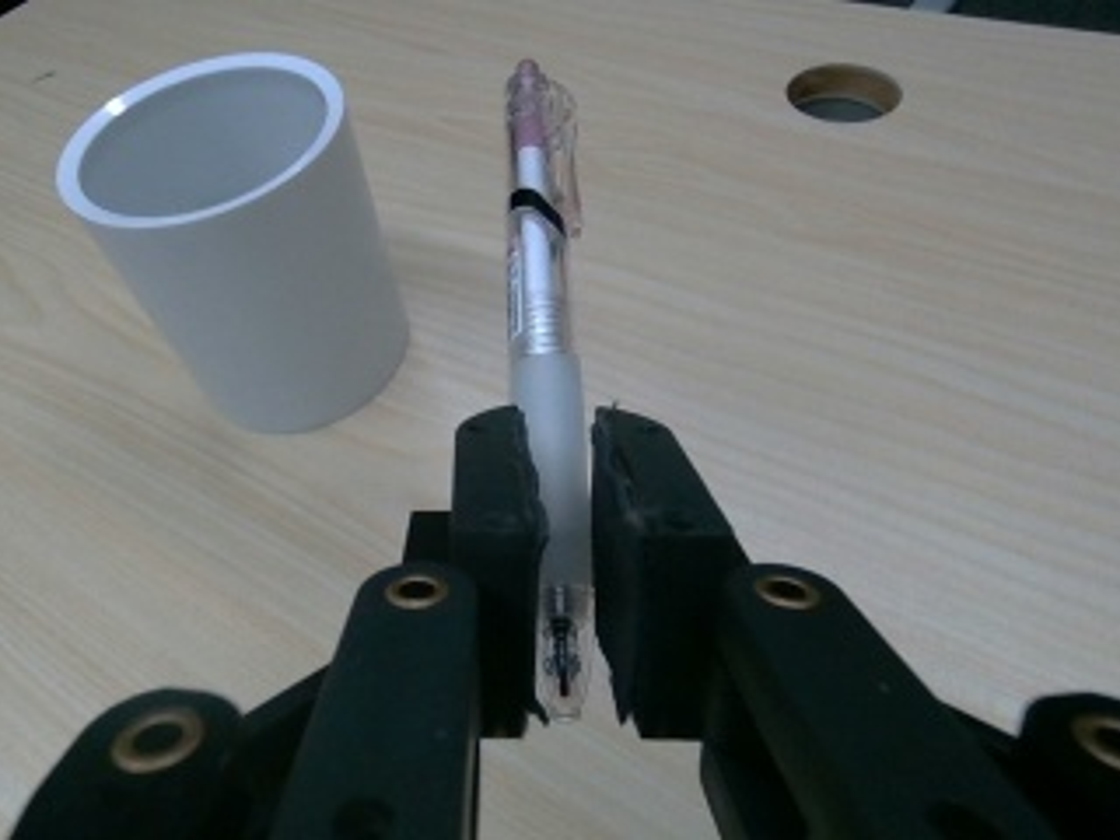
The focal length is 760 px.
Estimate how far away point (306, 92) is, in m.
0.241
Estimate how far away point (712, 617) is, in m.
0.076
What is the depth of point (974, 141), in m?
0.318
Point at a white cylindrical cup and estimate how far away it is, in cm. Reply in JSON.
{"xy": [232, 239], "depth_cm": 20.2}
